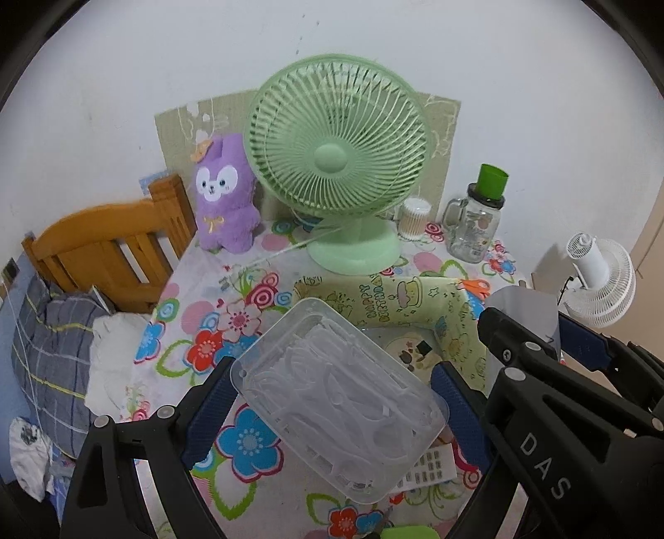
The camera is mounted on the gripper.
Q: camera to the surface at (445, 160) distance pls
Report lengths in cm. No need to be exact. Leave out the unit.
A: 44
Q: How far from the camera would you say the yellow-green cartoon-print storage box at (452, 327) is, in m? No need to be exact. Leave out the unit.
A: 0.28
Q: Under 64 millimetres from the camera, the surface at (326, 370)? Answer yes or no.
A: no
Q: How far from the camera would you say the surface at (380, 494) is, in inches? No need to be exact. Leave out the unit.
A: 3
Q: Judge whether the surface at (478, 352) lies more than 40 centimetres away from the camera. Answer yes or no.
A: no
